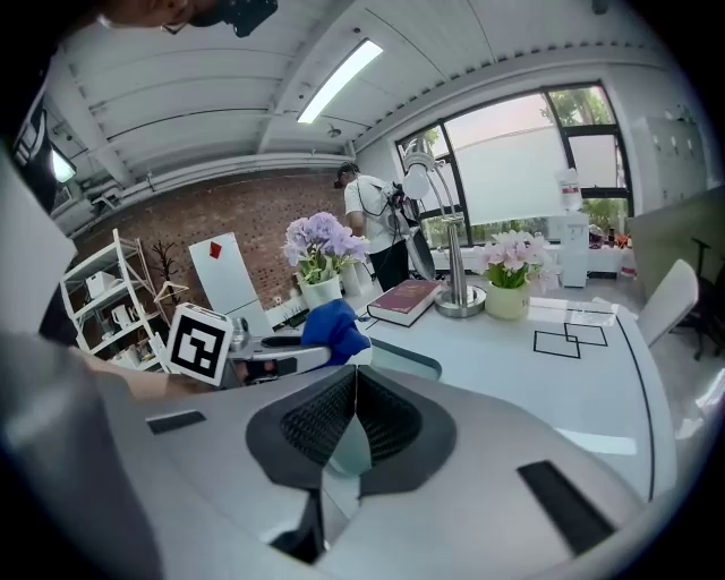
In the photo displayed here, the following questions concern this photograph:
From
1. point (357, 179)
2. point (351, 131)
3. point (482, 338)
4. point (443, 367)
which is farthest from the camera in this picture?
point (351, 131)

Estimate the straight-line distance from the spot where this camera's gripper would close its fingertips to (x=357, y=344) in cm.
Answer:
11.6

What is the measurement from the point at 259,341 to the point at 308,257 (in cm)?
13.8

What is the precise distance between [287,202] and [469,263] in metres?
3.12

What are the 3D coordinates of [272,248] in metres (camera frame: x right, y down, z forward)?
(-1.414, -0.581, 2.513)

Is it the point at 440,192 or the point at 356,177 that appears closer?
the point at 356,177

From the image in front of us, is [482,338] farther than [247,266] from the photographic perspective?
No

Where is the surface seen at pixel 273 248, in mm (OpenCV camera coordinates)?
(-1401, -582, 2525)

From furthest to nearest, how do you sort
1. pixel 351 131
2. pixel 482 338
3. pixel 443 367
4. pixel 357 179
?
pixel 351 131 > pixel 357 179 > pixel 482 338 > pixel 443 367

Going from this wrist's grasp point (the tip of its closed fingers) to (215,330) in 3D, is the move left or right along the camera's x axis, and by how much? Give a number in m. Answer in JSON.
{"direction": "left", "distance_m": 0.136}

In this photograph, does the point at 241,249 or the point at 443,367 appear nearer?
the point at 443,367

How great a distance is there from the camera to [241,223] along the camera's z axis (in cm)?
218.5

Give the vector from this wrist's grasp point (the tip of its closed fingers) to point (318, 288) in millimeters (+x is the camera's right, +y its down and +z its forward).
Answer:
(-64, -48, 173)

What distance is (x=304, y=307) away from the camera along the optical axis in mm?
2862

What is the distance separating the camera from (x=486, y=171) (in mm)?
1911

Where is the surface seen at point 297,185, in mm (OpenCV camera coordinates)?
(-1131, -1764, 2670)

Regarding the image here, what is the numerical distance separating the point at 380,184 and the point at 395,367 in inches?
48.38

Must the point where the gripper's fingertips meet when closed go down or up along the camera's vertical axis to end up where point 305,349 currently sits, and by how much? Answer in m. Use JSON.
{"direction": "down", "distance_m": 0.026}

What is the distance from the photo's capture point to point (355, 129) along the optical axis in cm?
242.2

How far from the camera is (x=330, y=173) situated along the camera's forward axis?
120.03 inches

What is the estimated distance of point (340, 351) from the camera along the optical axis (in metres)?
0.22

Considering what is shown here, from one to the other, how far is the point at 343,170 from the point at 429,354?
1449 mm

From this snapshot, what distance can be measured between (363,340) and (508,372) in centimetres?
26.0

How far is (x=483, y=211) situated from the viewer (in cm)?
220.1

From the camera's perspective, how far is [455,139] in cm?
198.1

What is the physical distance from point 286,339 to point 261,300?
8.708 ft

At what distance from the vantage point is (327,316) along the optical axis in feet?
0.75
